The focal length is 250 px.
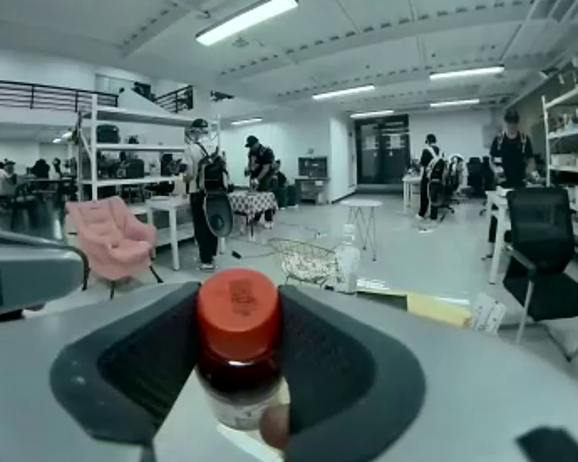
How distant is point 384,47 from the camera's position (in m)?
3.182

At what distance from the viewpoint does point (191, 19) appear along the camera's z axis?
2063mm

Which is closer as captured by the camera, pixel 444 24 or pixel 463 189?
pixel 444 24

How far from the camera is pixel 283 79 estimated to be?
451.0cm

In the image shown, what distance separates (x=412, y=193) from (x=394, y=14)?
11.717ft

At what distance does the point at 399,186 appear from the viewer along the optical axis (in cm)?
583.1

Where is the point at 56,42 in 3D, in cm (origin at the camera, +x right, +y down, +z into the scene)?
(-298.2, -228.4, 175.8)

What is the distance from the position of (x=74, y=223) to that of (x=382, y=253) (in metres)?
3.520

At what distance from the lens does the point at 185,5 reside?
1584 mm

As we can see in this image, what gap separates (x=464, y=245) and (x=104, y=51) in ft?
18.919

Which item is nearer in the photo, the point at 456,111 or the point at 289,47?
the point at 289,47

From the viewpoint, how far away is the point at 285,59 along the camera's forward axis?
322.7 cm

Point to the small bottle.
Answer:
[238,349]

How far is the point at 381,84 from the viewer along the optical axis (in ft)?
14.573

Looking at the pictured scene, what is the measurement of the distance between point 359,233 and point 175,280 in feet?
9.223

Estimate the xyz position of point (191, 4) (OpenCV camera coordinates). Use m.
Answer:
(-0.851, -2.105, 1.616)

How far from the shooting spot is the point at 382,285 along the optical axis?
2.575 metres

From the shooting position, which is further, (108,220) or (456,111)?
(456,111)
